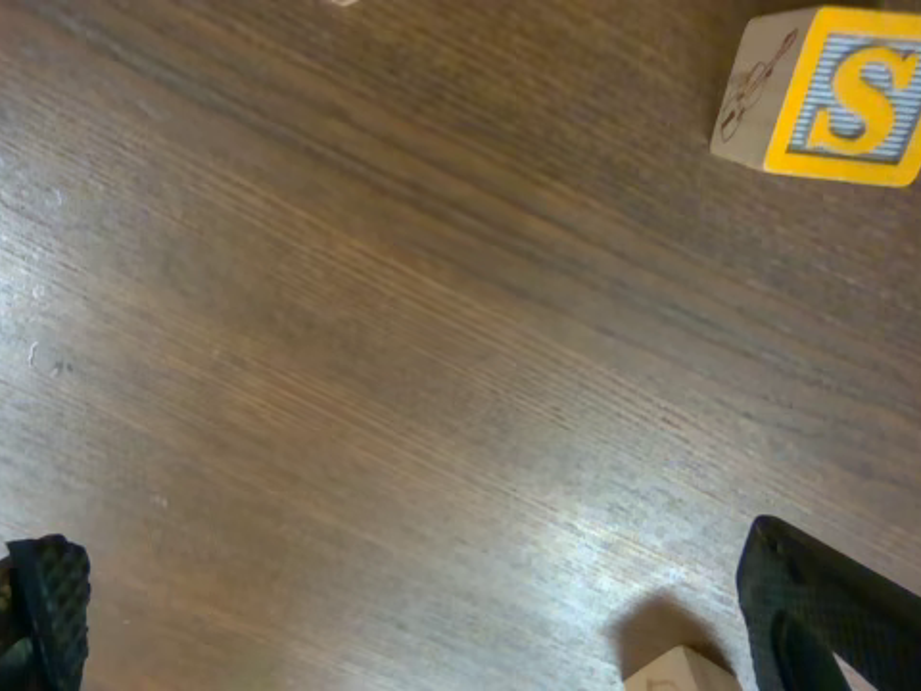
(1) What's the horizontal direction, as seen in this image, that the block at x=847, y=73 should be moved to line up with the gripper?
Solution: left
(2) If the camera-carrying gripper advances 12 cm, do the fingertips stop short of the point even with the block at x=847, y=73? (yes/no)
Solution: no
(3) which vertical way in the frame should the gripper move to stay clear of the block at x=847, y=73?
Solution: down
